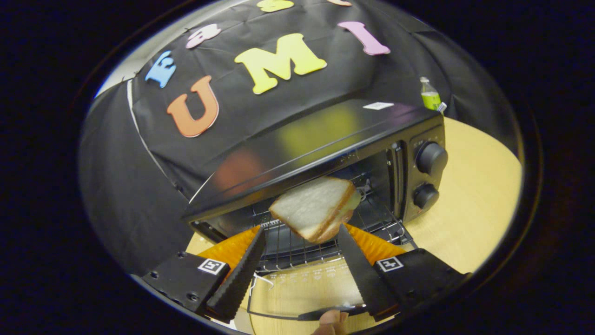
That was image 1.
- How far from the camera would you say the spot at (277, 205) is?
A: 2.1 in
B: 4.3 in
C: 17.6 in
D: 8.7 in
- D
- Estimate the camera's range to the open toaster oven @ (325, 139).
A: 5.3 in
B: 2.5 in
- A
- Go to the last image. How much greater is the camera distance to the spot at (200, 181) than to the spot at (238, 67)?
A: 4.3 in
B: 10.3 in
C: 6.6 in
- C
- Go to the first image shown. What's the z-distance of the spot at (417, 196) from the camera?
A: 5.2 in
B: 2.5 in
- A
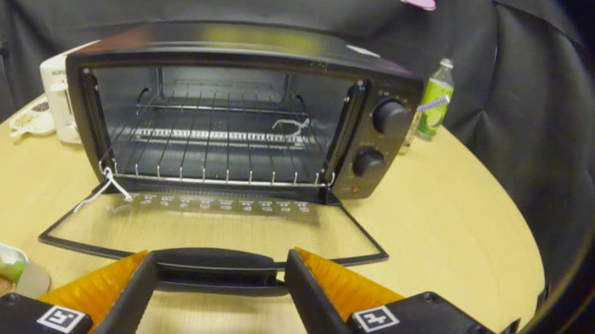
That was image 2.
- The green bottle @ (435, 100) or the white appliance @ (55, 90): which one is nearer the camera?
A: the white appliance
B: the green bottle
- A
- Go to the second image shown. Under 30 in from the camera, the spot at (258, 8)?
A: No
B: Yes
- B
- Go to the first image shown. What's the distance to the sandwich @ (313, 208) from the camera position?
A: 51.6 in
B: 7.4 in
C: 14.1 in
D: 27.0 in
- B
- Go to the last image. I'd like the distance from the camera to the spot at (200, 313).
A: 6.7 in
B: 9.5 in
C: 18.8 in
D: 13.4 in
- A
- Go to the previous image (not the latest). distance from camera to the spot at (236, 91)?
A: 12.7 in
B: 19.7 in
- B
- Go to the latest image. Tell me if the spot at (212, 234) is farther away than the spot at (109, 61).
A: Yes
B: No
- A
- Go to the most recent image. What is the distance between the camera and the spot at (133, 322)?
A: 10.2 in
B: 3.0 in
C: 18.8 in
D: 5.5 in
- B
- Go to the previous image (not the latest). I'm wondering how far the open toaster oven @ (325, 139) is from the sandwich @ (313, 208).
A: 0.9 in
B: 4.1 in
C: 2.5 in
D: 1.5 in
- B
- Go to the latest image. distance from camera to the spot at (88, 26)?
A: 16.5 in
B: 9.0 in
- A
